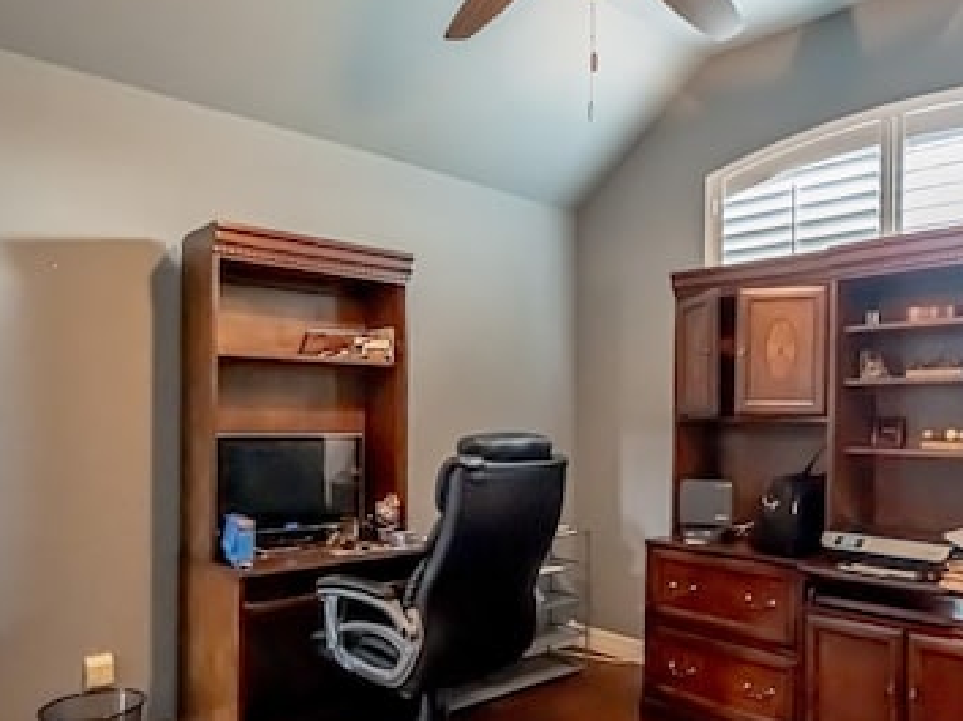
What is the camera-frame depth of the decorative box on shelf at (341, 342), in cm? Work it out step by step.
Edge pixels: (299, 344), (396, 345)
Actual size across the line of sight ≈ 40.1 cm
Apparent size = sqrt((396 - 299)^2 + (345 - 344)^2) = 97 px
Focal length ≈ 800 px
Depth = focal length * actual size / apparent size = 800 * 40.1 / 97 = 330.7 cm
